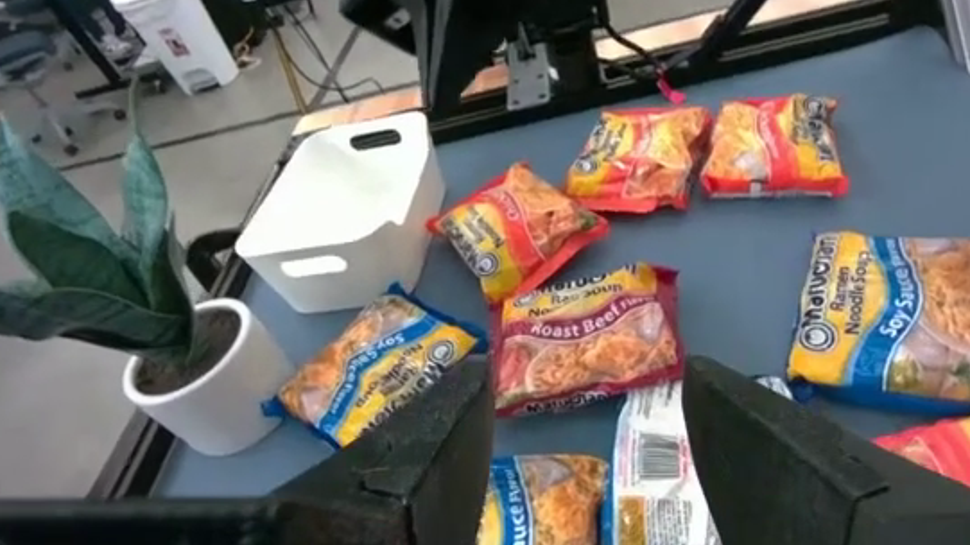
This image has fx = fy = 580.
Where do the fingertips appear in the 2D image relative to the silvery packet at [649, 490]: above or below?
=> Above.
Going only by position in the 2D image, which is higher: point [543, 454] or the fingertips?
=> The fingertips.
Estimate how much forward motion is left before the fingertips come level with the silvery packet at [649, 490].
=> ~15.3 cm.
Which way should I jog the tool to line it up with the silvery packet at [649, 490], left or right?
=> Right.
